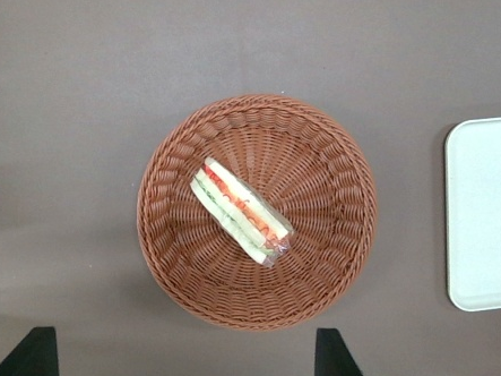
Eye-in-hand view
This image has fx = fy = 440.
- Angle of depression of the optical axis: 81°
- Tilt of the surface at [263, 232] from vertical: 51°
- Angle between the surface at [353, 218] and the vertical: 32°
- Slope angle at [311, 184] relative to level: 1°
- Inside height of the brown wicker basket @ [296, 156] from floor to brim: 4.5 cm
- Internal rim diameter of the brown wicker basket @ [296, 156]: 27.4 cm
